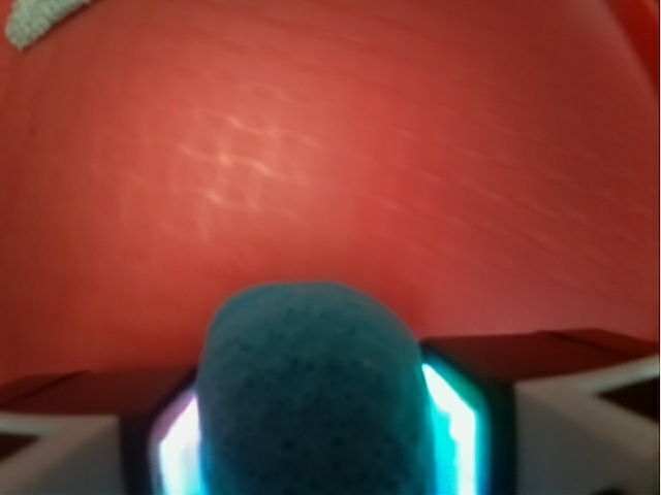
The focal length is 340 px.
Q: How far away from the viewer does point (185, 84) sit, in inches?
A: Roughly 2.7 inches
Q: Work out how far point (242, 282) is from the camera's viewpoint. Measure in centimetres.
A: Roughly 7.2 centimetres
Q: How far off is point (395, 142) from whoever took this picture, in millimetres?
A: Roughly 77 millimetres
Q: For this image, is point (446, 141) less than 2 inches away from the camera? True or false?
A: False
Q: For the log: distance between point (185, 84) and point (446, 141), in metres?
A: Roughly 0.060 metres
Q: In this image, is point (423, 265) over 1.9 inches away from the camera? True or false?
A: True
